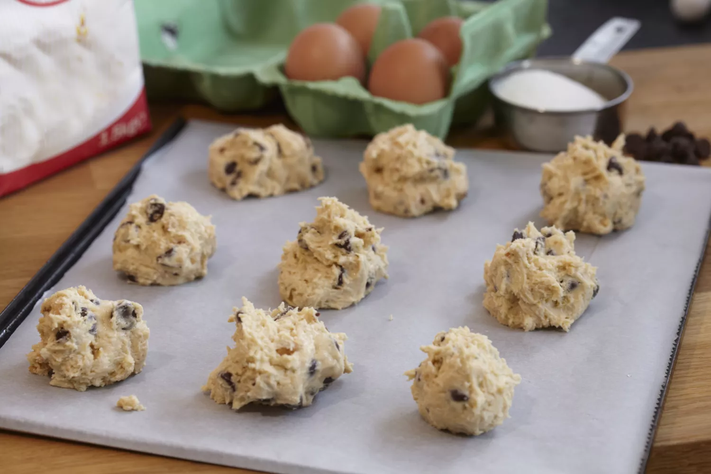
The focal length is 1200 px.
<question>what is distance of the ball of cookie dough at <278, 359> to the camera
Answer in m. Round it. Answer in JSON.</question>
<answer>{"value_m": 0.49}</answer>
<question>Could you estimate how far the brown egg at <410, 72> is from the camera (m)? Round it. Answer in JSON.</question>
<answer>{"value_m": 0.66}</answer>
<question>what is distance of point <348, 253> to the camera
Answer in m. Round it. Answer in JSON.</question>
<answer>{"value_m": 0.56}</answer>
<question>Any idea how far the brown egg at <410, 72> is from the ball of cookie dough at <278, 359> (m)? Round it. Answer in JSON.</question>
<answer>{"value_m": 0.23}</answer>
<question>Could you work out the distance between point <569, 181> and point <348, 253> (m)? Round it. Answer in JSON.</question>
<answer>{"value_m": 0.12}</answer>
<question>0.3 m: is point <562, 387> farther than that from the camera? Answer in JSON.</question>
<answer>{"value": true}</answer>
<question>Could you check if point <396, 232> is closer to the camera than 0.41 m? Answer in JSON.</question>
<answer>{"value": false}</answer>
